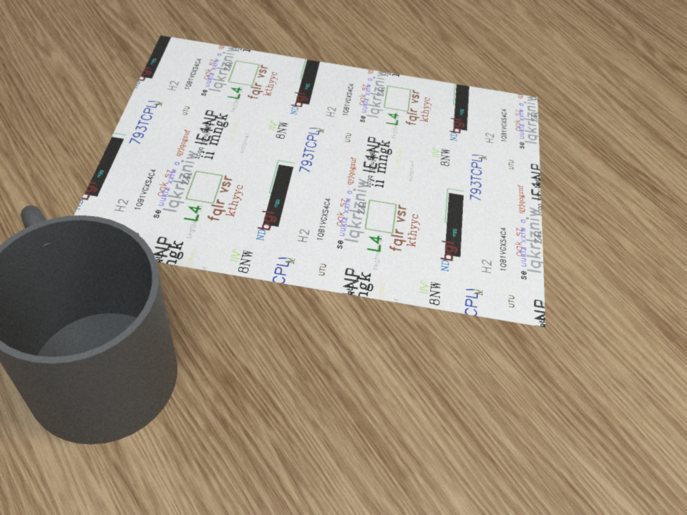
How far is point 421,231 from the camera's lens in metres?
0.466

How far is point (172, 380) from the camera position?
0.379 metres

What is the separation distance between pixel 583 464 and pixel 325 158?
0.255m

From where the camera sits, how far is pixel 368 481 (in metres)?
0.366

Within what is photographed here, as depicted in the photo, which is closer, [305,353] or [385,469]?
[385,469]

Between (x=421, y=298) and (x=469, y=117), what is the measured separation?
0.170 m

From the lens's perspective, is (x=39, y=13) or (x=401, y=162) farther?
(x=39, y=13)

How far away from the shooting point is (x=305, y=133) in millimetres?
510

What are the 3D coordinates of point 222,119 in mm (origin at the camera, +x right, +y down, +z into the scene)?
(-86, -99, 510)

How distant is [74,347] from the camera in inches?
15.37

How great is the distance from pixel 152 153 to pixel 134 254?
0.155 m

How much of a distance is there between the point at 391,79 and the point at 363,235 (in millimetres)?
157

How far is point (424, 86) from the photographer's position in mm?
551

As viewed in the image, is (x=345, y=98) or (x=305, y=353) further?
(x=345, y=98)

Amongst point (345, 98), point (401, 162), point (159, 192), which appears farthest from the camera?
point (345, 98)

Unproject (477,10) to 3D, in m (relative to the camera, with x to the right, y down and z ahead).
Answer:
(0.116, -0.213, 0.617)

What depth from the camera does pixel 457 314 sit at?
0.431 meters

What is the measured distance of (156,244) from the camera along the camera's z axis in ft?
1.446

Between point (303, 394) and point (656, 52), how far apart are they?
1.426 feet

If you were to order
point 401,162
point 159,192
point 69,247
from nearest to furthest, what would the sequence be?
point 69,247, point 159,192, point 401,162

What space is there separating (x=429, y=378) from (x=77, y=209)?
0.793 feet

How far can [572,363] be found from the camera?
0.418 meters

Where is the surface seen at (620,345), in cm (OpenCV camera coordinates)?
(16.6, 5.2, 42.8)
